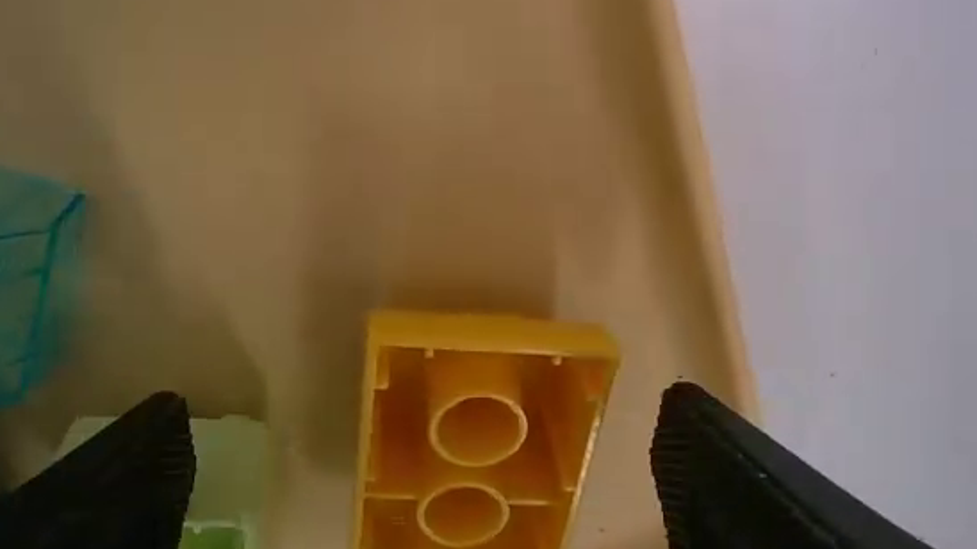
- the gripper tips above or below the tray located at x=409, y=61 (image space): Below
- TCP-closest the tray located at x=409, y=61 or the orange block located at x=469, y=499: The orange block
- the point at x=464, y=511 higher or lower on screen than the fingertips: Lower
